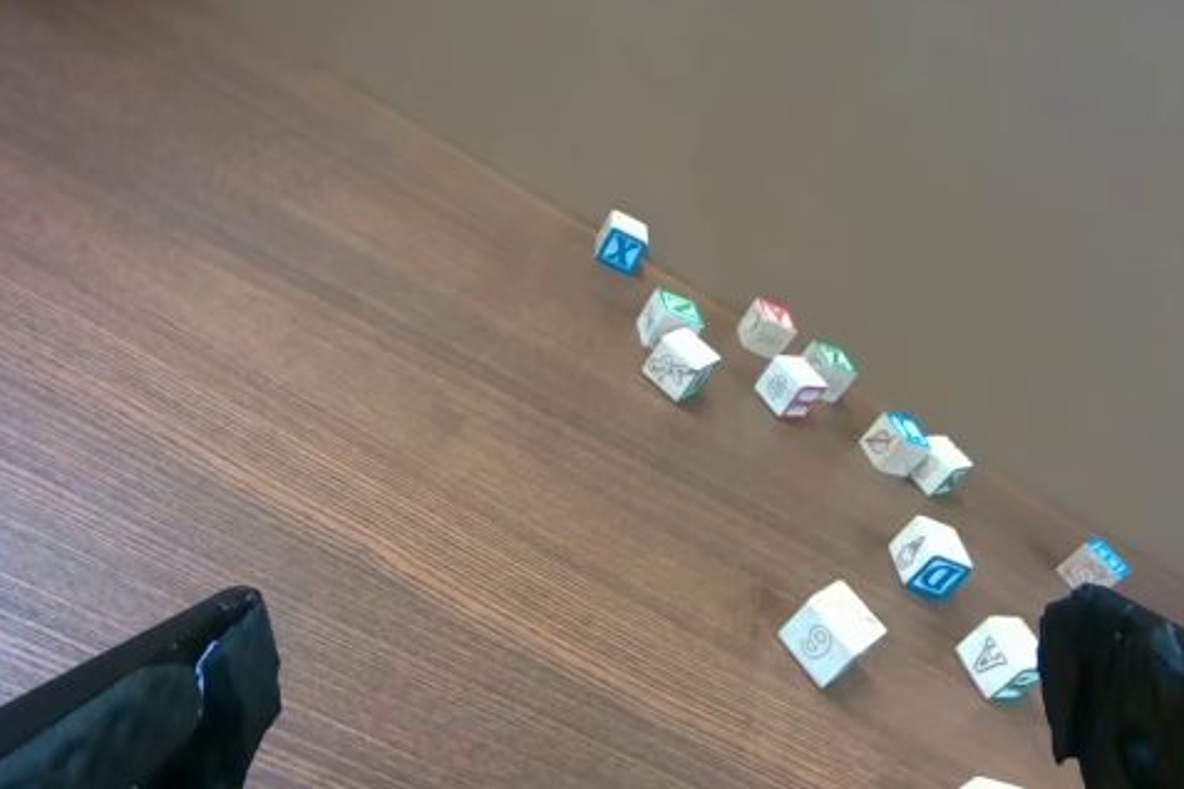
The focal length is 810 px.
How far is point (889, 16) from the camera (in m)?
0.534
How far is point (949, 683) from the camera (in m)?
0.408
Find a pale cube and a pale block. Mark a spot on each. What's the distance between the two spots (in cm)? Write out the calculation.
Pale cube: at (999, 653), depth ≈ 41.0 cm
Pale block: at (894, 442), depth ≈ 54.8 cm
Gap in the image plane ≈ 9.3 cm
Depth gap = 54.8 - 41.0 = 13.8 cm
Straight-line distance = √(gap in the image plane² + depth gap²) = √(9.3² + 13.8²) = 16.6 cm
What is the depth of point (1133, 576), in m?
0.634
